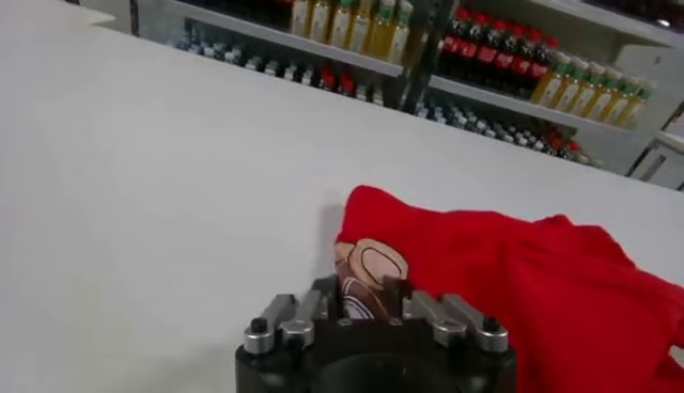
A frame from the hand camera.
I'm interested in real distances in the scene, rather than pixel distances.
Length of the straight line joining point (73, 251) and point (573, 112)? Don't use digits. one hundred sixty-five centimetres
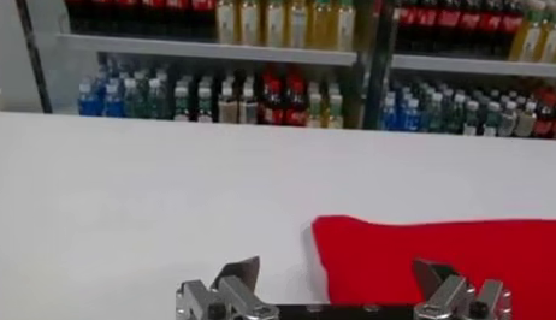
Length of the straight line joining point (347, 169) and point (36, 164)? Don't use digits. thirty-one centimetres
